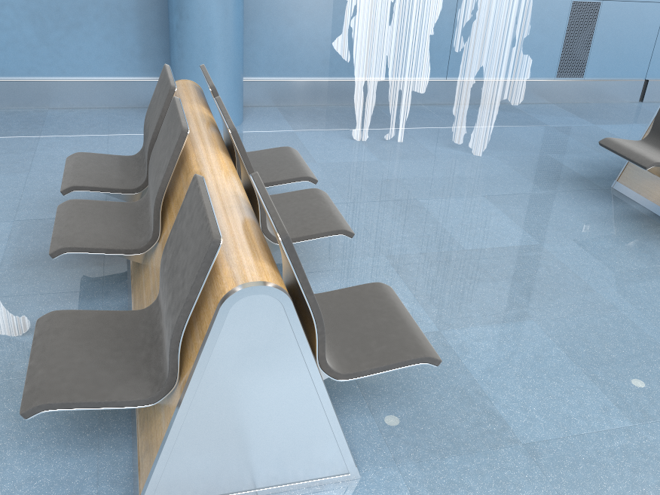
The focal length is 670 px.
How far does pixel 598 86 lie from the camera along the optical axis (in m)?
7.09

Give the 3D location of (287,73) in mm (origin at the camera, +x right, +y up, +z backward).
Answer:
(-391, 1600, -6142)

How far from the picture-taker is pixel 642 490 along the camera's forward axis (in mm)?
2284

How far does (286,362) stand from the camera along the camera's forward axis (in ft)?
6.38

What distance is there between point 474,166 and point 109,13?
322 cm

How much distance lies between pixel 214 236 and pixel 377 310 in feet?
2.76

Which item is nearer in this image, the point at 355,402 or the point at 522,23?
the point at 355,402

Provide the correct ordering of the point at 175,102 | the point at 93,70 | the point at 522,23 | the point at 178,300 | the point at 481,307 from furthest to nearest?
the point at 93,70 → the point at 522,23 → the point at 481,307 → the point at 175,102 → the point at 178,300

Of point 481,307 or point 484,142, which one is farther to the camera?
point 484,142

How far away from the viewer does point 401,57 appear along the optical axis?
5.20 meters

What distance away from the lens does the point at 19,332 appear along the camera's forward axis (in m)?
2.80

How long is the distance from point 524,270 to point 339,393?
1522 millimetres

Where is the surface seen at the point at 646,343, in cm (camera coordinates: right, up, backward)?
(146, -45, -309)

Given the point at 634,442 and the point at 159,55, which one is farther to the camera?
the point at 159,55

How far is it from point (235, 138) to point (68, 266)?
128cm

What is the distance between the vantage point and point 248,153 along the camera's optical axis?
12.8 feet

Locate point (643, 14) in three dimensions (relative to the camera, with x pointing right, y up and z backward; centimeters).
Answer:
(323, 240, -687)

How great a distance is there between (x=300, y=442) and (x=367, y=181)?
9.24 feet

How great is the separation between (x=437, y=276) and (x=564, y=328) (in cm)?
70

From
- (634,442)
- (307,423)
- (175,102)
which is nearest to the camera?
(307,423)

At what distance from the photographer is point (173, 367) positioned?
194cm

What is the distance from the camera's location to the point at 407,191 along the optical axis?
4.56 meters

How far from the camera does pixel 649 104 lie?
23.9 ft
